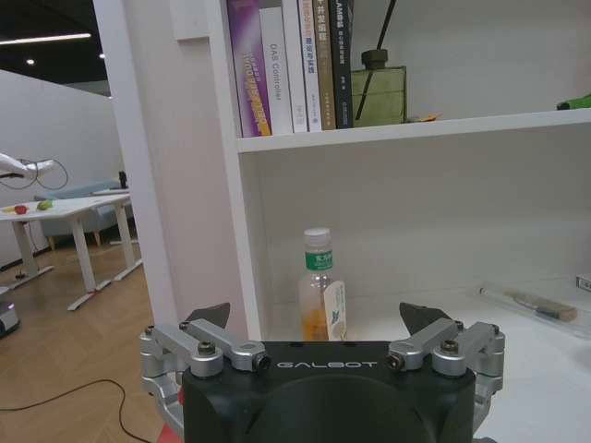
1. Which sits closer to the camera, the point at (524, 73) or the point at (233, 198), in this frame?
The point at (233, 198)
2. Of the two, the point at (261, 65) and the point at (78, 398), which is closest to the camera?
The point at (261, 65)
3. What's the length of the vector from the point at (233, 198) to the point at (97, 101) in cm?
629.0 centimetres
